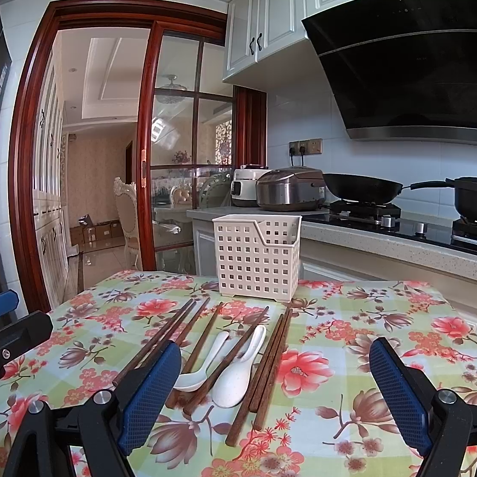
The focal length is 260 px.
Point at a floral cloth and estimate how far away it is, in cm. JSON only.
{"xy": [327, 473], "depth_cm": 16.2}
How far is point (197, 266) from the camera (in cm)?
149.8
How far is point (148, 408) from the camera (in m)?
0.076
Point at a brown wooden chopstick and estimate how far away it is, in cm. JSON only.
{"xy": [242, 414], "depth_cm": 22.7}
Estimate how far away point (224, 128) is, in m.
1.582
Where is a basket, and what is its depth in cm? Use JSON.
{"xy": [256, 248], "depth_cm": 45.2}
